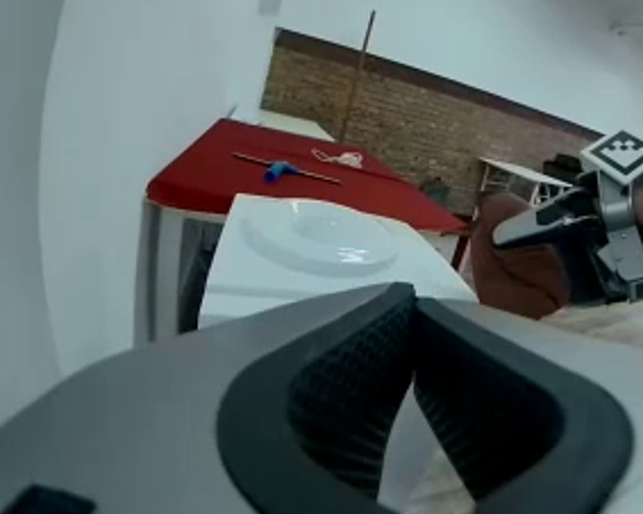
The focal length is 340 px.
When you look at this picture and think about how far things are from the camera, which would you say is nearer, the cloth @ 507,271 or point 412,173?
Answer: The cloth @ 507,271
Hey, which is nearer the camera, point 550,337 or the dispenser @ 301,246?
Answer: Point 550,337
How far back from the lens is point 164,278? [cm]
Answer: 81.9 cm
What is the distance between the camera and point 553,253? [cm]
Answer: 29.2 cm
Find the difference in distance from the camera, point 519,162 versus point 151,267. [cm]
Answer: 222.8 cm
